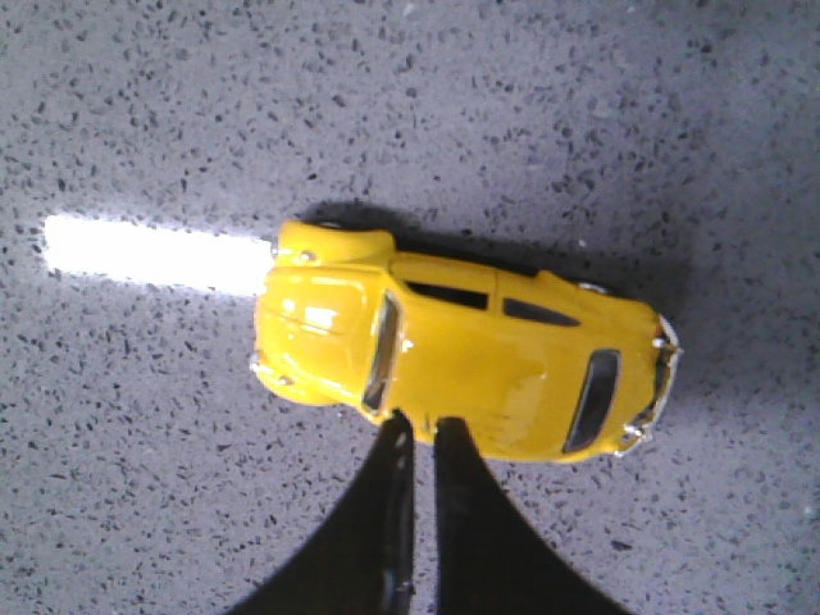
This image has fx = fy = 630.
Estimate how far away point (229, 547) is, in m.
0.188
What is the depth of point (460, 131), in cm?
15.5
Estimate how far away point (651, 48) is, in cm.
14.7
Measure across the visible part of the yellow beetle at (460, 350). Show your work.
Real size ≈ 9.7 cm
Edges: (259, 300), (665, 401)
Size in pixels = √((665 - 259)² + (401 - 300)²) = 418 px
